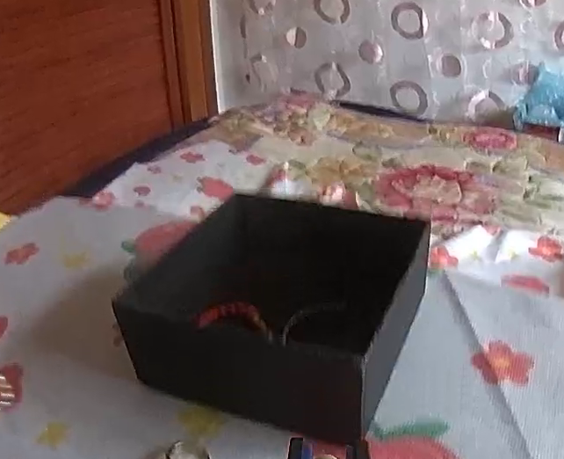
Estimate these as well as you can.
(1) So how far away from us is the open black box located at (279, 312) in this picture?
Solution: 32 centimetres
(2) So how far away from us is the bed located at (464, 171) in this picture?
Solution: 119 centimetres
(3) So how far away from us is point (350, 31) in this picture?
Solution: 209 centimetres
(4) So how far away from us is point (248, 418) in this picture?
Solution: 25 centimetres
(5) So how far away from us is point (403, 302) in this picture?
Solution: 26 centimetres
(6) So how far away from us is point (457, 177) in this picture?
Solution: 117 centimetres
